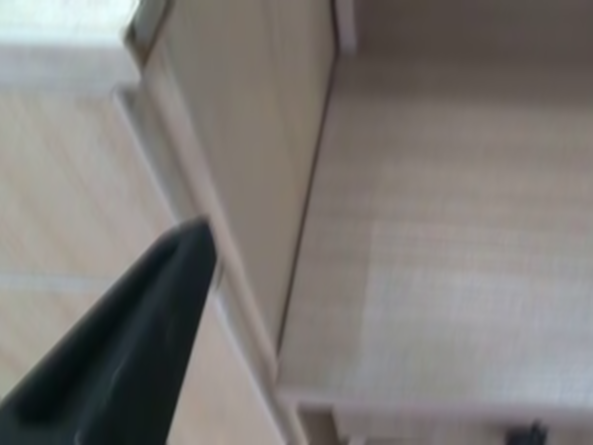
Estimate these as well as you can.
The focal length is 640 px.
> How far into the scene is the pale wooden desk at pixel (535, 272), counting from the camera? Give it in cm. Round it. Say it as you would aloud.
forty-three centimetres
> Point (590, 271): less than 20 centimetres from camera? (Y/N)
N
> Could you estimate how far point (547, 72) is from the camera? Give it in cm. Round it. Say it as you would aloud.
fifty-five centimetres
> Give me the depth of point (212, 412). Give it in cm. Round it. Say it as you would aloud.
forty-six centimetres
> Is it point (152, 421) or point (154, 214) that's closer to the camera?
point (152, 421)
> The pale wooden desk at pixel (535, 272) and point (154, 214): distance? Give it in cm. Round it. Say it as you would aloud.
twenty-eight centimetres
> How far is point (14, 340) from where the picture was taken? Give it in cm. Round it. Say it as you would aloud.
forty centimetres
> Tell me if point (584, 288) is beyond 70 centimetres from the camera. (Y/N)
N
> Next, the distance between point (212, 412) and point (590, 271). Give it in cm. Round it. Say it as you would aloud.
twenty-eight centimetres
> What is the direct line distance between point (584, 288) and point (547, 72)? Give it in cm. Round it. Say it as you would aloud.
twenty-two centimetres
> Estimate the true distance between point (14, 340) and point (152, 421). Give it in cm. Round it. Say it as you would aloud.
thirty-three centimetres
